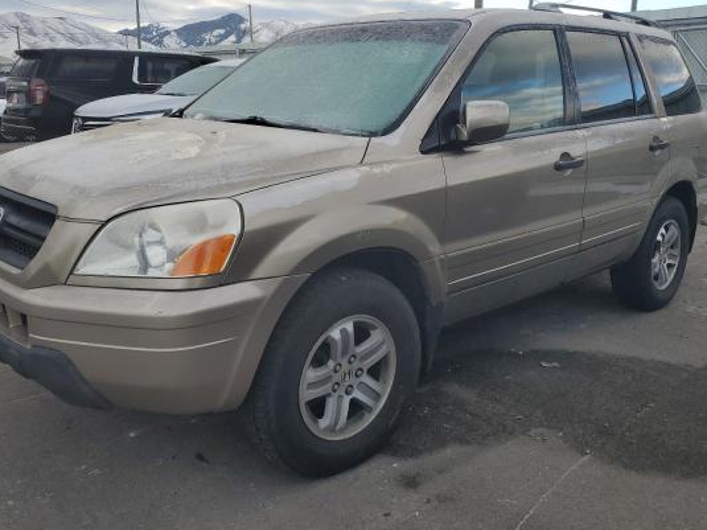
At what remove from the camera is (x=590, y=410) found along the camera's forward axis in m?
3.28

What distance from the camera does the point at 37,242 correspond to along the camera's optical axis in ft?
7.70

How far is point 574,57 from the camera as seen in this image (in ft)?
12.0

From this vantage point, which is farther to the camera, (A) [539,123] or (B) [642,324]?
(B) [642,324]

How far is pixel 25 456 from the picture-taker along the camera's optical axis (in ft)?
9.15

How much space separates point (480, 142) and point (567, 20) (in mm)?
1266

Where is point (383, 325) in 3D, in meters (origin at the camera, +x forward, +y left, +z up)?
(2.69, -0.12, -0.24)

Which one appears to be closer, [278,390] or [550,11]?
[278,390]

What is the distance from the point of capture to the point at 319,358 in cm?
261

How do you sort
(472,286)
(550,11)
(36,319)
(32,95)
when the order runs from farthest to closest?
(32,95) > (550,11) > (472,286) > (36,319)

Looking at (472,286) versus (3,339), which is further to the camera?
(472,286)

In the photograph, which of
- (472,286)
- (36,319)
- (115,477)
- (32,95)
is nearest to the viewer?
(36,319)

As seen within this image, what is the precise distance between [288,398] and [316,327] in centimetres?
26

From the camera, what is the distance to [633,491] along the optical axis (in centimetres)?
264

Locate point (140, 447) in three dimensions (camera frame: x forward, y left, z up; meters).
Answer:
(2.89, 0.89, -0.76)

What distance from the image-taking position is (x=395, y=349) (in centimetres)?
276

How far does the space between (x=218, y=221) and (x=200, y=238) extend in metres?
0.08

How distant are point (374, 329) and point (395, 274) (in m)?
0.29

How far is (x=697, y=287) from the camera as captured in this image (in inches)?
211

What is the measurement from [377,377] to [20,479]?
1.42 m

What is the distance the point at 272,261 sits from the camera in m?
2.27

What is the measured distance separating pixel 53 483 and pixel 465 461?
1.59 metres

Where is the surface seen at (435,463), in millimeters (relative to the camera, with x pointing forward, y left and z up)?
(2794, -327, -792)
